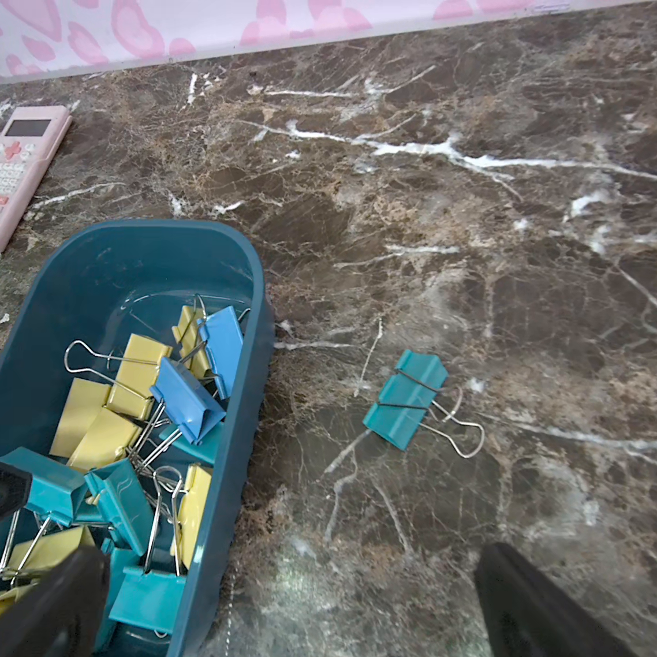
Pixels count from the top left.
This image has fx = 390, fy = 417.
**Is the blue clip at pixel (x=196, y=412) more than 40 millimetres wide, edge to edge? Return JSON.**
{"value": false}

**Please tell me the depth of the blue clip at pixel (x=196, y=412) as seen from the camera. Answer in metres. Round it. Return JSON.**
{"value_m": 0.23}

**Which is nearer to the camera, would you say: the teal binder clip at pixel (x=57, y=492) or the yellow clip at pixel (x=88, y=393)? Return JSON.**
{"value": "teal binder clip"}

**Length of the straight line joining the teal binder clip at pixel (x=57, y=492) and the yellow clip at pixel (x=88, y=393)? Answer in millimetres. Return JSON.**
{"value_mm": 67}

